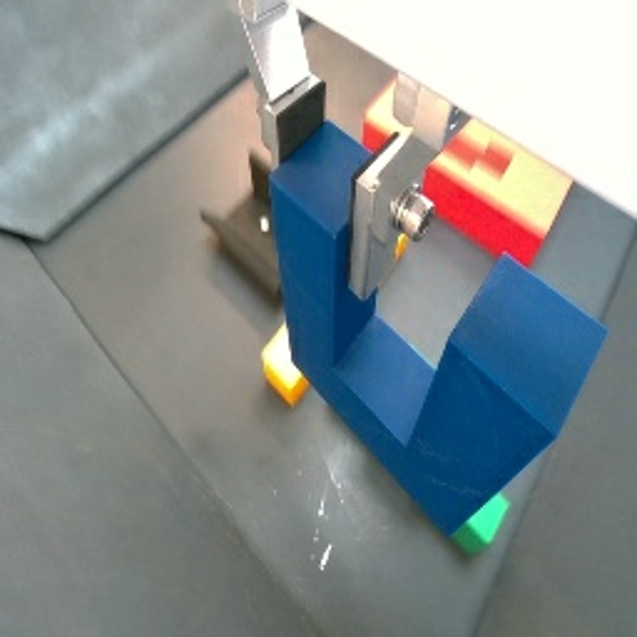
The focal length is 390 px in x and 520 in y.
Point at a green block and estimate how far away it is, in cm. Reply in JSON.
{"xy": [481, 528], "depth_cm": 29.5}
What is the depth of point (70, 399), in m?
0.34
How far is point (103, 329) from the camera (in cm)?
42.1
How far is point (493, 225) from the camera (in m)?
0.43
